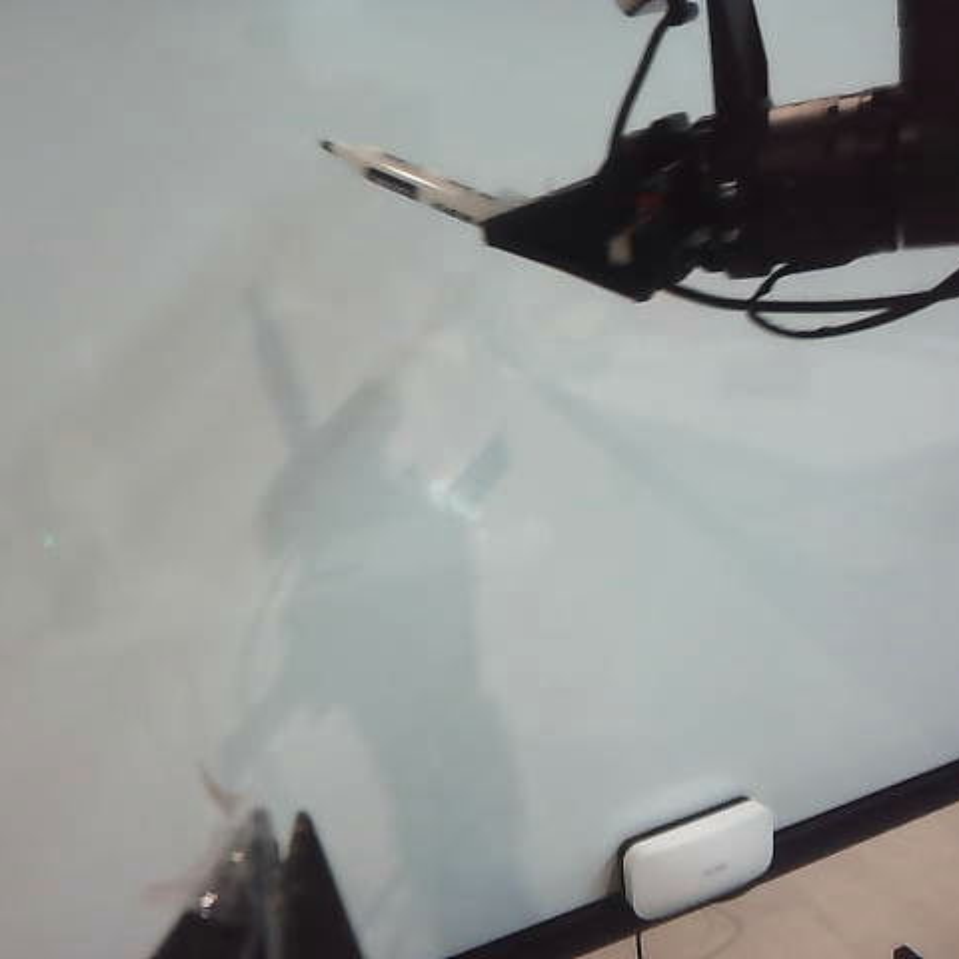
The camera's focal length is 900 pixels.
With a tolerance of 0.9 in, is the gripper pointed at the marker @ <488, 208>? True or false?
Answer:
False
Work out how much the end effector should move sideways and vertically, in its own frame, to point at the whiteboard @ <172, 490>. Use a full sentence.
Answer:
The alignment correction needed for the whiteboard @ <172, 490> in gripper coordinates is 10.4 cm left and 17.6 cm down.
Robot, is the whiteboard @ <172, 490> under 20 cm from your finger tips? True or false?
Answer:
False
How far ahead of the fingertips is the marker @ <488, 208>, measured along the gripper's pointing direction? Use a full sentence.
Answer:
Looking down the gripper's axis, the fingertips are behind the marker @ <488, 208> by 33.1 cm.
